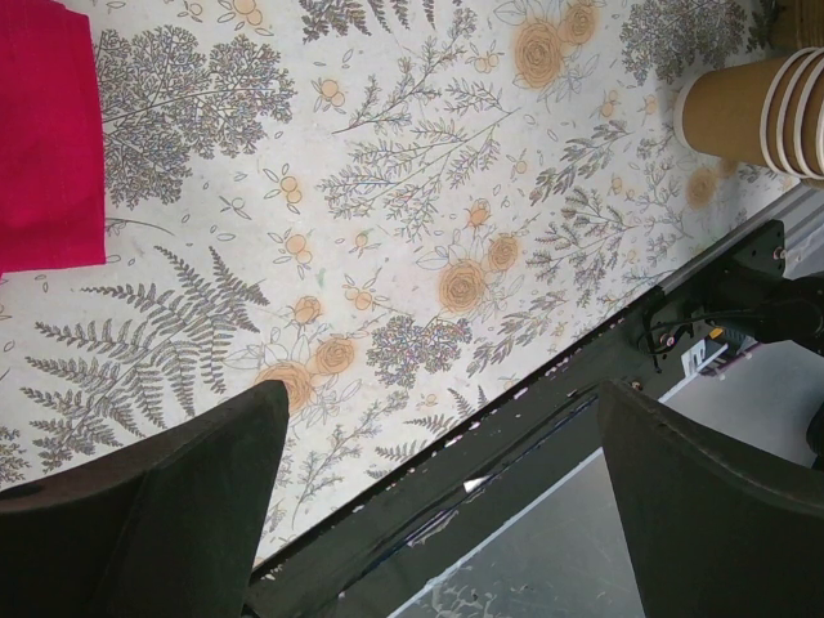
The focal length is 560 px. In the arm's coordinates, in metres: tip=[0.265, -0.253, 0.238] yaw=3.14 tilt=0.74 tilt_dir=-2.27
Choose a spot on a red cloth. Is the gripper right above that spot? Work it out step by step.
Red cloth: at (5, 173)
Going straight down, the gripper lands at: (262, 241)
Offset right in the image ≈ -0.114 m
Offset up in the image ≈ 0.046 m
Image right, in the arm's axes = (cos(yaw), sin(yaw)) = (cos(3.14), sin(3.14)) = (-1.000, 0.002)
Image up, in the arm's axes = (-sin(yaw), cos(yaw)) = (-0.002, -1.000)
Move = offset right × image right + offset up × image up = -0.114 × (-1.000, 0.002) + 0.046 × (-0.002, -1.000) = (0.114, -0.046) m
Goal = tip + move = (0.265, -0.253) + (0.114, -0.046) = (0.379, -0.299) m
Length of the move = √(0.114² + (-0.046)²) = 0.123 m
Lined up (within 0.02 m)? 0.123 ≥ 0.02, so no
